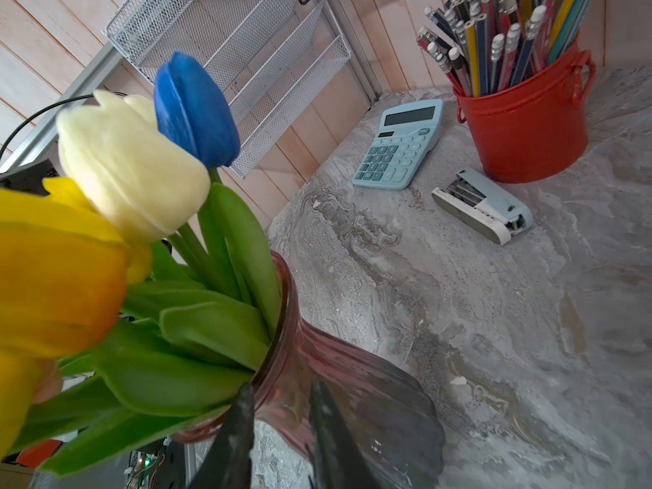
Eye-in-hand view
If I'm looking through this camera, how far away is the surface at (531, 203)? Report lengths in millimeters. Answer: 329
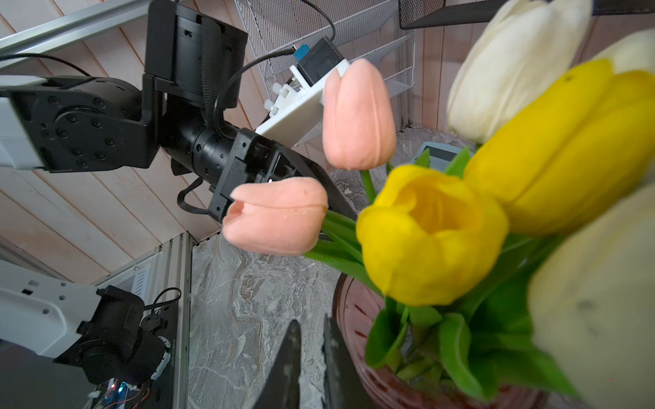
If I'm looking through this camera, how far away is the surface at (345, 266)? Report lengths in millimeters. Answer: 123
